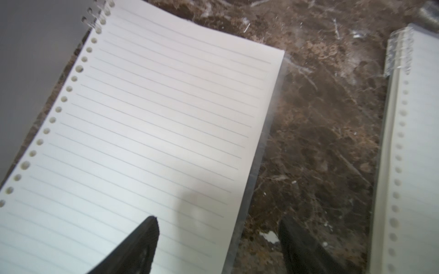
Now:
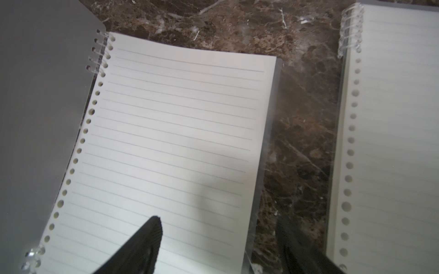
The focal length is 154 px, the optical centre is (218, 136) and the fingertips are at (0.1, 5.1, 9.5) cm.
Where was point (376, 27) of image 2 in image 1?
[424, 54]
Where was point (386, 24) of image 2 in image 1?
[432, 52]
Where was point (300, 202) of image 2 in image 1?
[350, 215]
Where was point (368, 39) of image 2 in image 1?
[417, 63]
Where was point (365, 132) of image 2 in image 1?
[412, 151]
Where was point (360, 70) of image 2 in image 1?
[409, 92]
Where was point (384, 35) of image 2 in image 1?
[430, 62]
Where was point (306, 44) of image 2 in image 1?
[358, 58]
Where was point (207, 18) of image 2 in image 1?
[259, 13]
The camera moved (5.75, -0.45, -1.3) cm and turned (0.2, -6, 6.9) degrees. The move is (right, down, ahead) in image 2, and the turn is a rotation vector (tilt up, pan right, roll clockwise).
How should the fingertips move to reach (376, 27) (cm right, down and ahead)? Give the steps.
Match in image 1: (424, 54)
Lens distortion: small
Corrected for the turn = (424, 54) rotated by (-0.2, 6, -6.9) degrees = (462, 12)
Shift in x = 462 - 376 = 86 px
Pixels from centre = 462 - 218 = 244 px
Depth = (focal length × move right - pixels from centre × move ahead) / shift = (154 × 5.75 - 244 × (-1.3)) / 86 = (885.5 - (-317.2)) / 86 = 1202.7 / 86 = 14.0 cm
Right of the camera ≈ 14.5 cm
Down from the camera ≈ -9.3 cm
From the fingertips = (right, down, depth) - fingertips = (14.5, -9.3, 14.0) - (0.1, 5.1, 9.5) = (14.4, -14.4, 4.5) cm
Between the fingers? no
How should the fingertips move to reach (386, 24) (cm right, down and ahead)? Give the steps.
Match in image 1: (432, 52)
Lens distortion: small
Corrected for the turn = (432, 52) rotated by (-0.2, 6, -6.9) degrees = (472, 8)
Shift in x = 472 - 386 = 86 px
Pixels from centre = 472 - 218 = 254 px
Depth = (focal length × move right - pixels from centre × move ahead) / shift = (154 × 5.75 - 254 × (-1.3)) / 86 = (885.5 - (-330.2)) / 86 = 1215.7 / 86 = 14.1 cm
Right of the camera ≈ 15.5 cm
Down from the camera ≈ -9.6 cm
From the fingertips = (right, down, depth) - fingertips = (15.5, -9.6, 14.1) - (0.1, 5.1, 9.5) = (15.4, -14.7, 4.6) cm
Between the fingers? no
